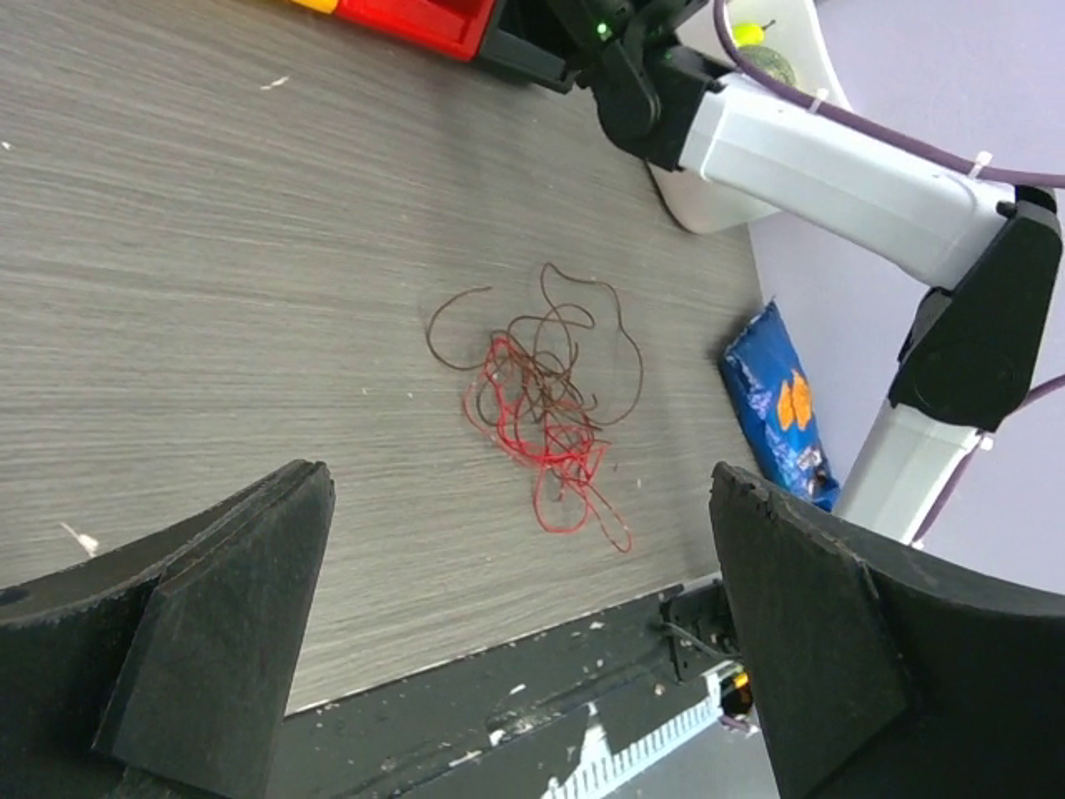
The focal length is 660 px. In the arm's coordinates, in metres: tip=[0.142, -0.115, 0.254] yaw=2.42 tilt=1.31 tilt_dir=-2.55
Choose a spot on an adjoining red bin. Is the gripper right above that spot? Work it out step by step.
Adjoining red bin: at (445, 25)
Going straight down, the gripper lands at: (169, 557)
Error right in the picture ≈ 0.109 m
Error up in the picture ≈ 0.388 m
Picture right, in the arm's axes = (cos(yaw), sin(yaw)) = (cos(2.42), sin(2.42)) = (-0.751, 0.661)
Picture up, in the arm's axes = (-sin(yaw), cos(yaw)) = (-0.661, -0.751)
Move = error right * picture right + error up * picture up = 0.109 * (-0.751, 0.661) + 0.388 * (-0.661, -0.751) = (-0.338, -0.219) m
Goal = tip + move = (0.142, -0.115) + (-0.338, -0.219) = (-0.196, -0.334) m
Length of the move = sqrt((-0.338)^2 + (-0.219)^2) = 0.403 m
Lined up (within 0.02 m)? 0.403 >= 0.02, so no
